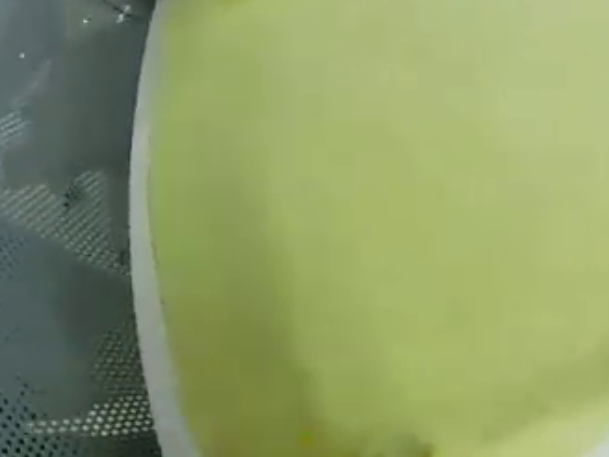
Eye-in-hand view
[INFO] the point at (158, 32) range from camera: 217 mm.
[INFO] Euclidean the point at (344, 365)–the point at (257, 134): 100 mm.
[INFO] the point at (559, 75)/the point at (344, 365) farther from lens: The point at (559, 75).
